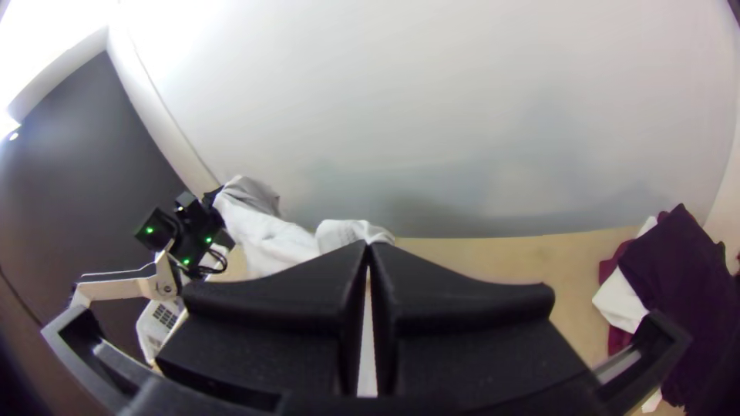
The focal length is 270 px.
Query: The spot at pixel (291,167) and the spot at pixel (492,119): which is further from the camera? Reply in plain English.
Result: The spot at pixel (291,167), by depth.
Query: Would the spot at pixel (520,66) be farther from the viewpoint than the spot at pixel (385,80)?
Result: no
Query: For the spot at pixel (553,166) and the spot at pixel (519,86), how much farther from the camera is the first, in m? A rough figure will do. Reply in plain English.
Result: Roughly 0.06 m farther from the camera.
Query: At what distance from the camera does the spot at pixel (344,88) appear, in m? A rough figure will do. Reply in plain English.
Result: Somewhere near 0.52 m.
Query: What's the spatial distance between the spot at pixel (520,66) and the spot at pixel (385,80), in m? A rough figure will do. Reply in plain English.
Result: About 0.25 m apart.
Query: How far is the spot at pixel (344,88) away from the spot at pixel (291,167), in m? A rough figure will do. Reply in plain English.
Result: My estimate is 0.35 m.
Query: how far away is the spot at pixel (519,86) from the spot at pixel (553,166)
I need it in m. A rough figure will do. Reply in plain English.
Result: Around 0.18 m, point to point.
